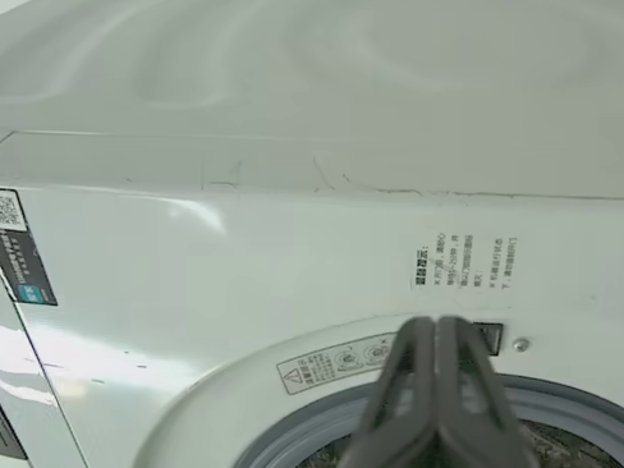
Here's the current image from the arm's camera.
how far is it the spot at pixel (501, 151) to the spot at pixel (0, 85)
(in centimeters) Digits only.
28.8
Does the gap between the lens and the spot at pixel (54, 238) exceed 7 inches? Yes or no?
Yes.
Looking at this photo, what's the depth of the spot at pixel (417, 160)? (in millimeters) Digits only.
311
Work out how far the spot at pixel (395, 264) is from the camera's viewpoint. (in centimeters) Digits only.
30.2
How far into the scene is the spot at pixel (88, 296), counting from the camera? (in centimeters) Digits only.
34.1
